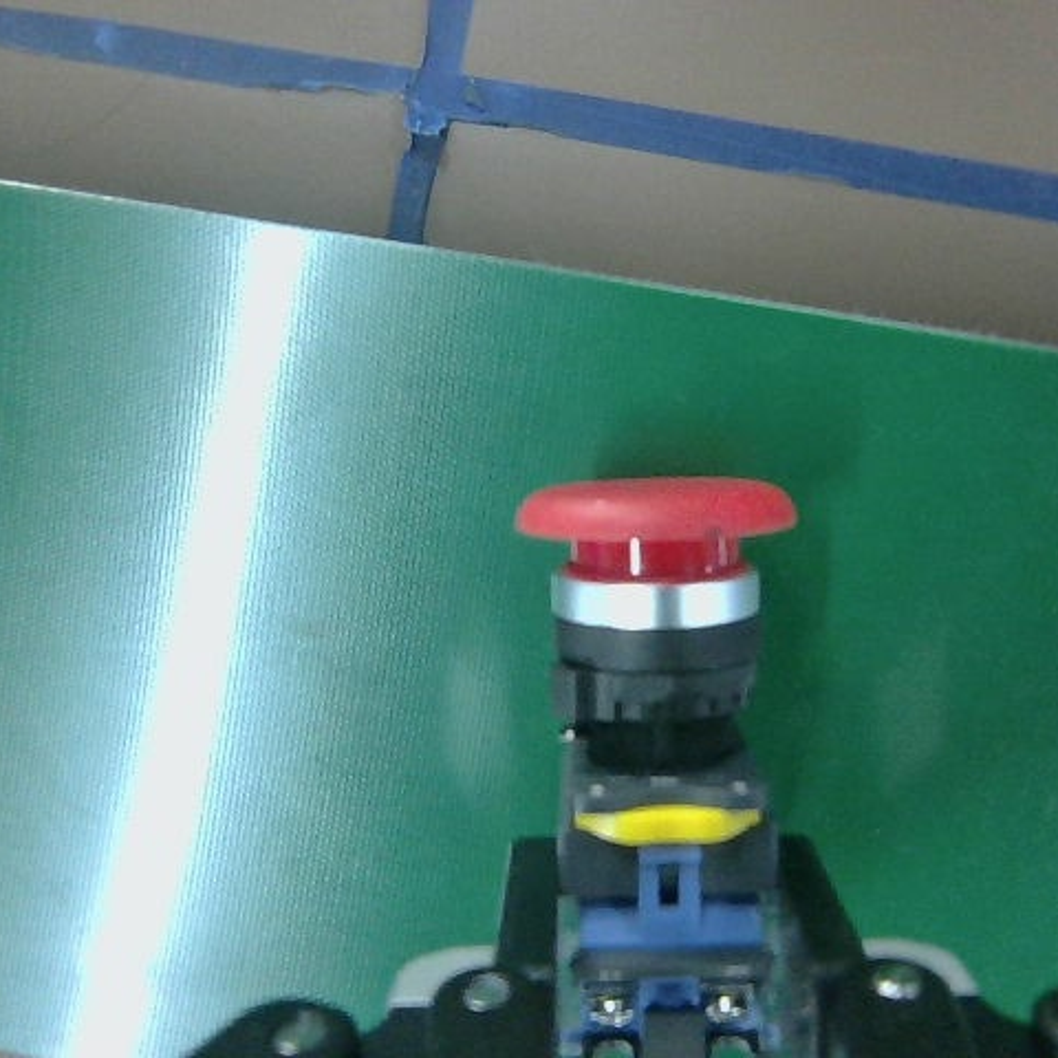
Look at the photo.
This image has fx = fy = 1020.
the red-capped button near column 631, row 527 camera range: 14.4 centimetres
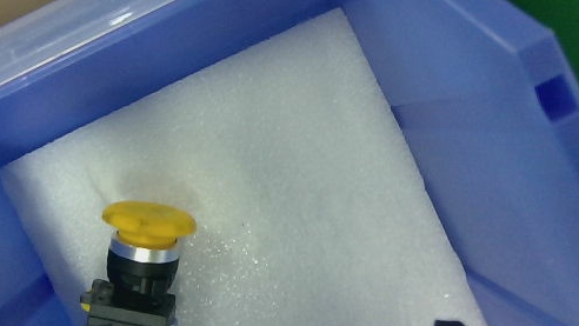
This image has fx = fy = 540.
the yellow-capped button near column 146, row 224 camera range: 20.9 centimetres
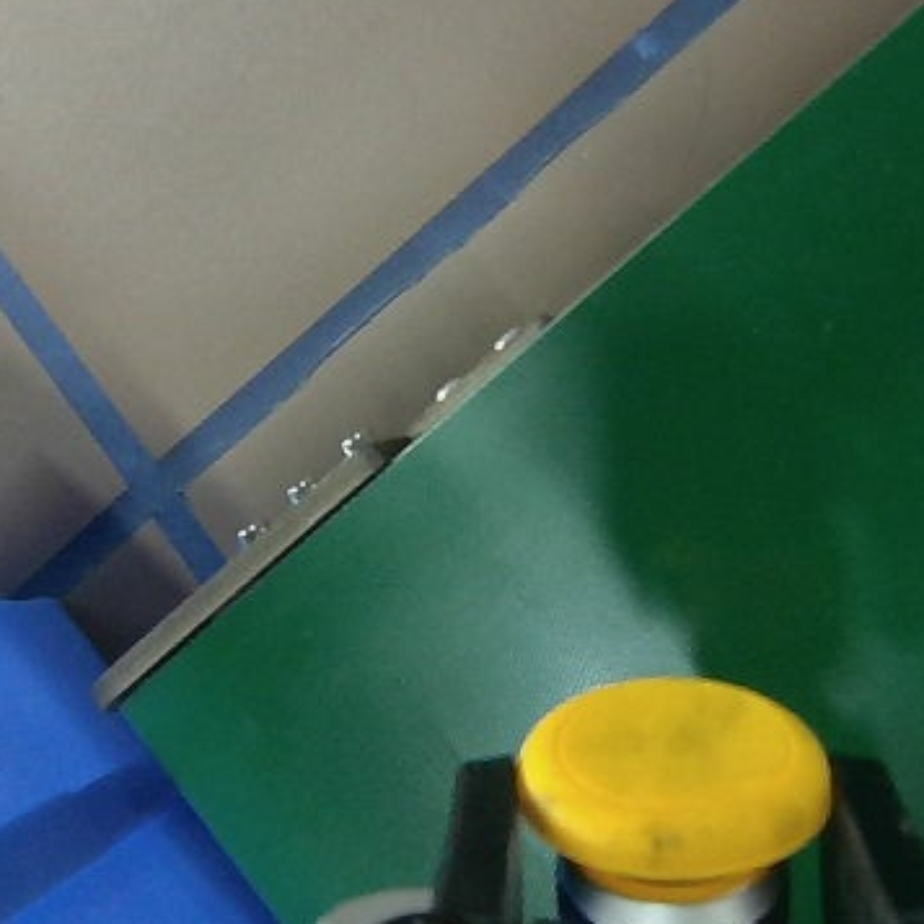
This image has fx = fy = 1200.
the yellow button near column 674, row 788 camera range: 14.1 centimetres
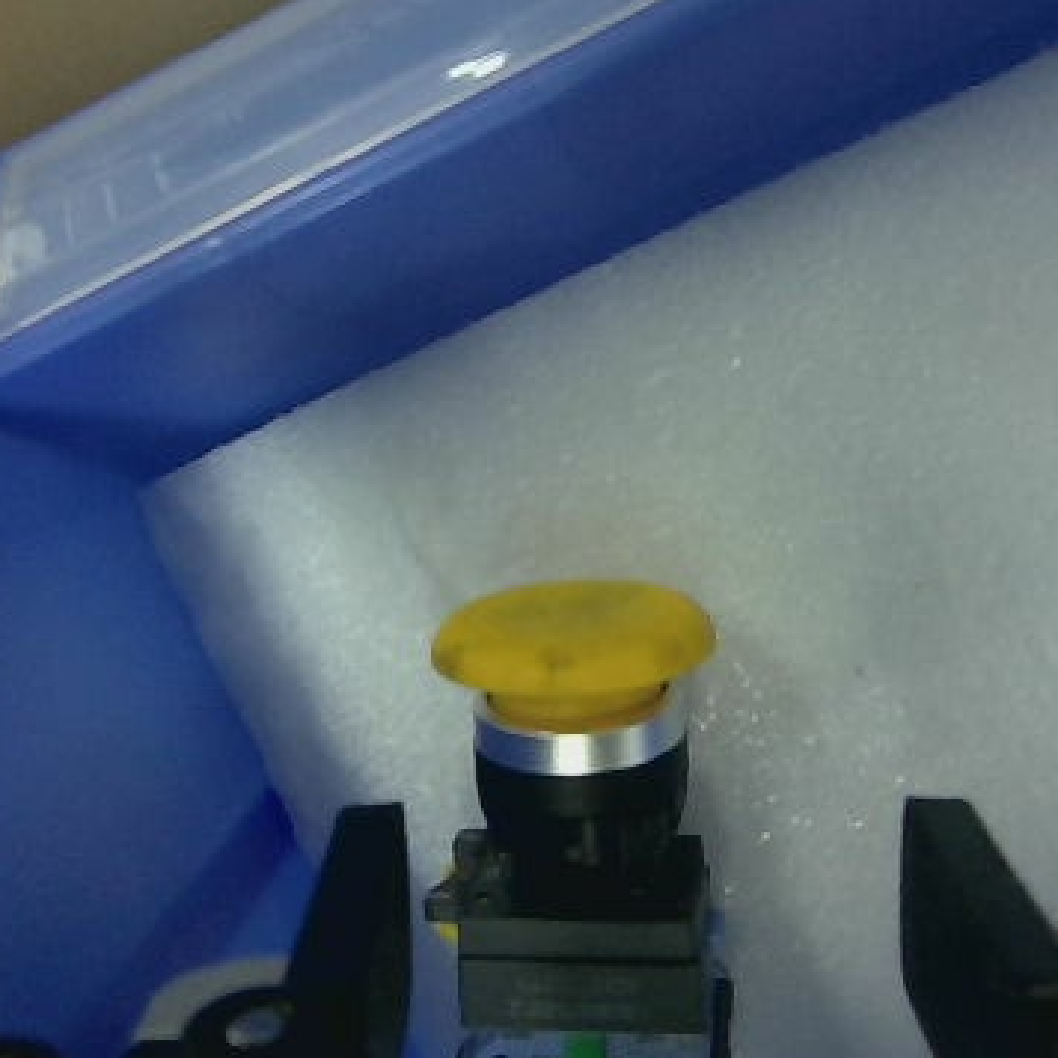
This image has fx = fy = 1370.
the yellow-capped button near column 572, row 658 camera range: 18.1 centimetres
